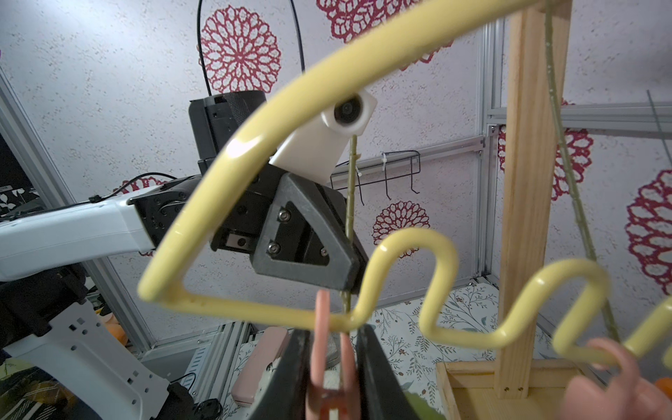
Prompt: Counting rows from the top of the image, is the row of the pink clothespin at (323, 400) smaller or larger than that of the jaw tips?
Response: larger

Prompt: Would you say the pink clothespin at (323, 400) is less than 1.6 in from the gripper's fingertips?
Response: yes

